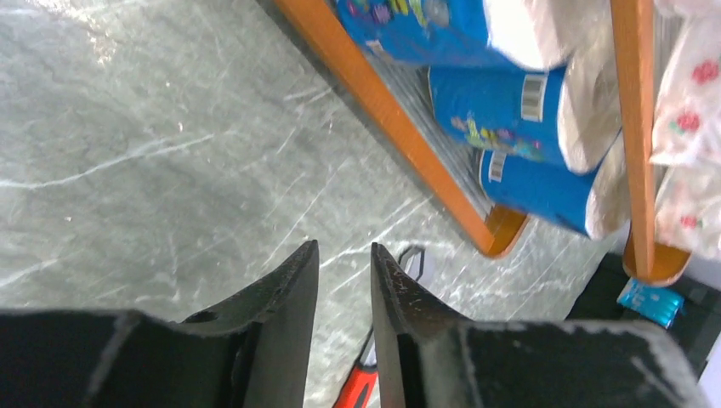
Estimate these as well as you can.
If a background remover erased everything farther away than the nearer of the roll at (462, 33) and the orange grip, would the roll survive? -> Yes
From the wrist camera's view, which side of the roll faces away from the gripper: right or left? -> Right
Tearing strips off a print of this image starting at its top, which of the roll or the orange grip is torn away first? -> The roll
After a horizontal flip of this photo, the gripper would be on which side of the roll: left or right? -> Right
